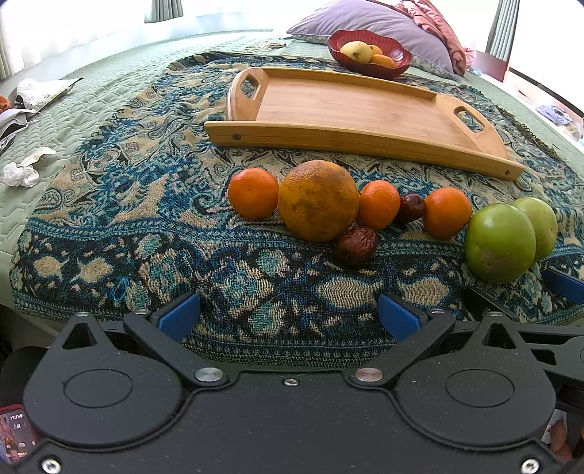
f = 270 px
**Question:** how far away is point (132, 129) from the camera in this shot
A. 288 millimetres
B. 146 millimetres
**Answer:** A

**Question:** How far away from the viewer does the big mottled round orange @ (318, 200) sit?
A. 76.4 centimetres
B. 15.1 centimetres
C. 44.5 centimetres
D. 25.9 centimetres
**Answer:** B

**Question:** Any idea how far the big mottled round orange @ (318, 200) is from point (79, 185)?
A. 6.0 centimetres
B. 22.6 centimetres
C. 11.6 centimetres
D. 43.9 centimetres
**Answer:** B

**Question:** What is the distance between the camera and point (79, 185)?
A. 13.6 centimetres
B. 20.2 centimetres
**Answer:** B

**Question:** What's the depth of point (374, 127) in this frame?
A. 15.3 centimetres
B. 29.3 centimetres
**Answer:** B

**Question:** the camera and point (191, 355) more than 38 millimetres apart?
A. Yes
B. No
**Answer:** A

